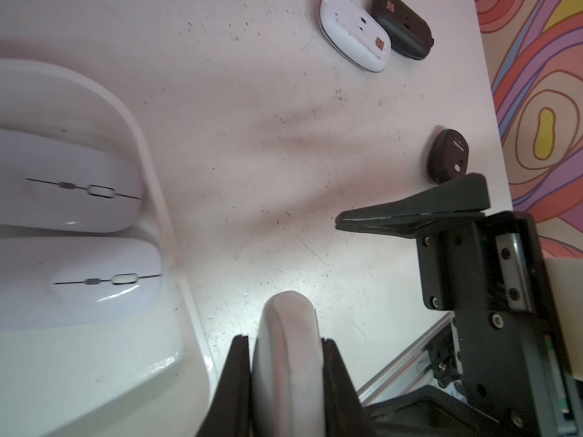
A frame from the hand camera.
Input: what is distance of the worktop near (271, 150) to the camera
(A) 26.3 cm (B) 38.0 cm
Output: (A) 26.3 cm
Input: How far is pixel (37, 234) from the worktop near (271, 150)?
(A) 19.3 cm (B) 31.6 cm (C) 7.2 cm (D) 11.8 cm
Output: (A) 19.3 cm
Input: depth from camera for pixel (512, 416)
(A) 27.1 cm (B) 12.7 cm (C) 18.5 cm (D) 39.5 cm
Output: (B) 12.7 cm
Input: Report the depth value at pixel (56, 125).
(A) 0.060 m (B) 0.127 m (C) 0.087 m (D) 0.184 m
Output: (D) 0.184 m
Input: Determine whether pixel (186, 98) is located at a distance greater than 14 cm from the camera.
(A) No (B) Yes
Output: (B) Yes
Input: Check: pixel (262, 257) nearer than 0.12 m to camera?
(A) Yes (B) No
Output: (B) No
